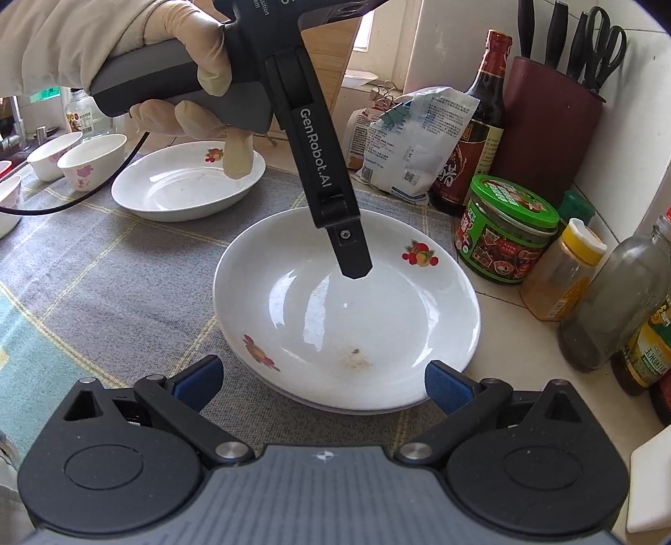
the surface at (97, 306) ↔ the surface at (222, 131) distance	0.17m.
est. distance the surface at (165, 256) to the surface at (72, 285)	0.10m.
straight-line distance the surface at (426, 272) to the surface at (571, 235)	0.14m.
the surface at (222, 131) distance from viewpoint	0.16m.
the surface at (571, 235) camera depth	0.21m.
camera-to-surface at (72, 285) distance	0.21m.
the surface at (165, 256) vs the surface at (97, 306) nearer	The surface at (97, 306).
